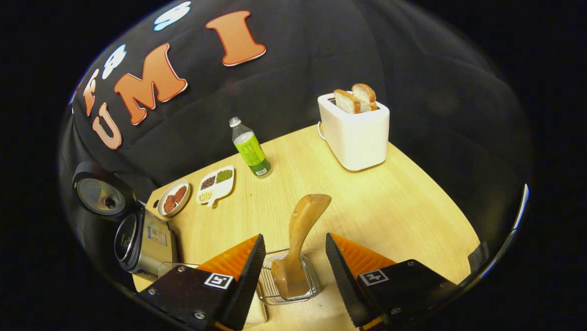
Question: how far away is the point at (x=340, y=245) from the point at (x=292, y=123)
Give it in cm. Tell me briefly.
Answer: Approximately 58.4 centimeters.

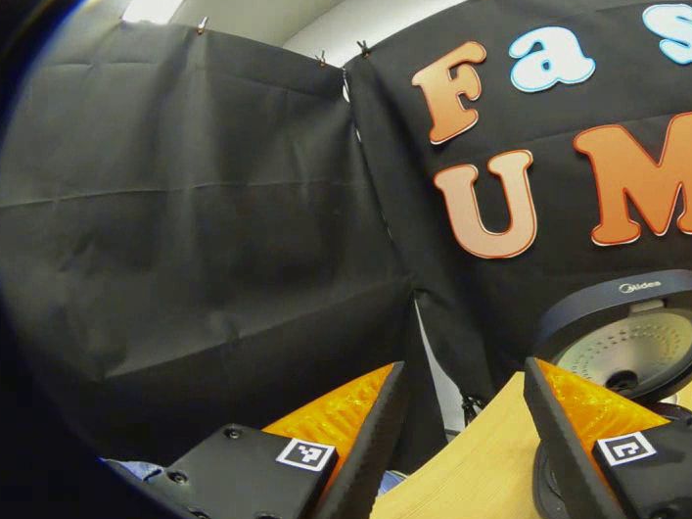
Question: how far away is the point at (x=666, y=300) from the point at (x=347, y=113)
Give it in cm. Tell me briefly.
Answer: Approximately 122.4 centimeters.

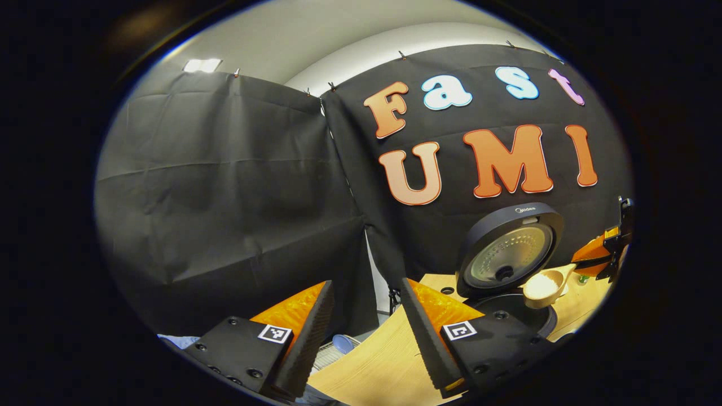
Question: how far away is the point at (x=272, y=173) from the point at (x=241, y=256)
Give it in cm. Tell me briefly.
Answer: Approximately 39.1 centimeters.

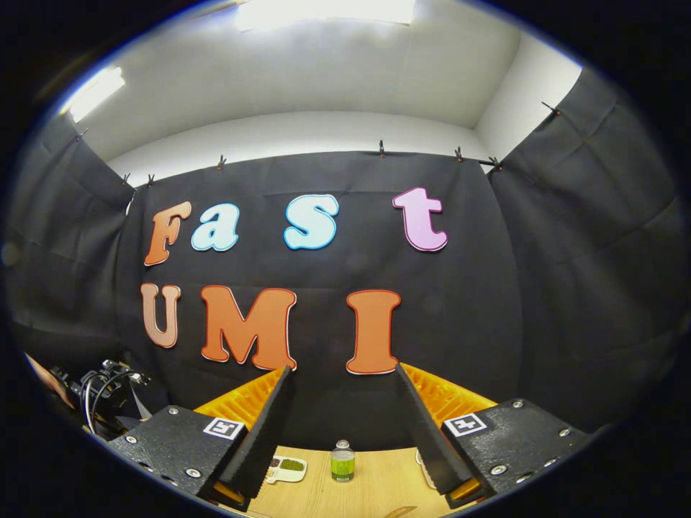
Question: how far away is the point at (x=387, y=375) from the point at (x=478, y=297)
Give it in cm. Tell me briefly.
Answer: Approximately 42.1 centimeters.

